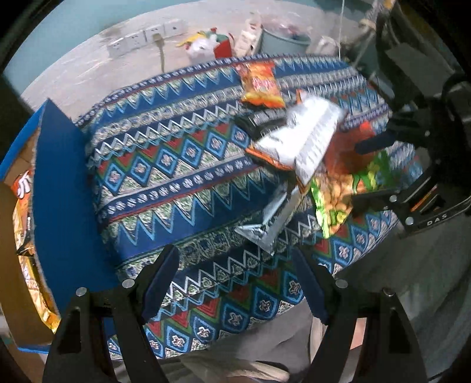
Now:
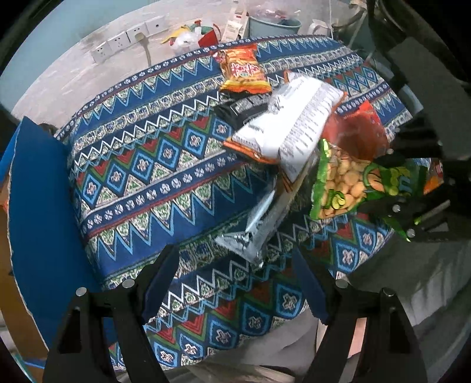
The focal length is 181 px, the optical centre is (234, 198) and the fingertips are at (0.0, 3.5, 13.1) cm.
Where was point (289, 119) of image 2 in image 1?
[303, 133]
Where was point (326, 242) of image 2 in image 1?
[325, 240]
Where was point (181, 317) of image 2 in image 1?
[197, 300]
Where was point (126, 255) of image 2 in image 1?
[147, 241]
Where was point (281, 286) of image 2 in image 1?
[288, 272]
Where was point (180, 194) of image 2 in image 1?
[202, 189]
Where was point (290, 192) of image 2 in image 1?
[300, 193]
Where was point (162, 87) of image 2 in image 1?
[186, 91]
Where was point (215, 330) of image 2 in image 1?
[228, 313]
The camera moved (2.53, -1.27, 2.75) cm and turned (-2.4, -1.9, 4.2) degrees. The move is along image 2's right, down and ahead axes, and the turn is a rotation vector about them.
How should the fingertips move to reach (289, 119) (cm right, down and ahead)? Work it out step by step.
In image 1: (303, 133)
Lens distortion: too large to triangulate
Depth by eye ≈ 14.4 cm
Right of the camera ≈ 4.9 cm
Down from the camera ≈ -7.0 cm
From the fingertips = (right, down, depth) - fingertips = (4.9, -7.0, 14.4) - (0.0, 3.5, 13.1) = (4.9, -10.5, 1.3) cm
Between the fingers? no
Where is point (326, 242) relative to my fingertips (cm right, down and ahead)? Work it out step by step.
In image 1: (325, 240)
Lens distortion: too large to triangulate
Depth by eye ≈ 16.4 cm
Right of the camera ≈ 9.4 cm
Down from the camera ≈ 4.5 cm
From the fingertips = (right, down, depth) - fingertips = (9.4, 4.5, 16.4) - (0.0, 3.5, 13.1) = (9.4, 1.0, 3.3) cm
Between the fingers? no
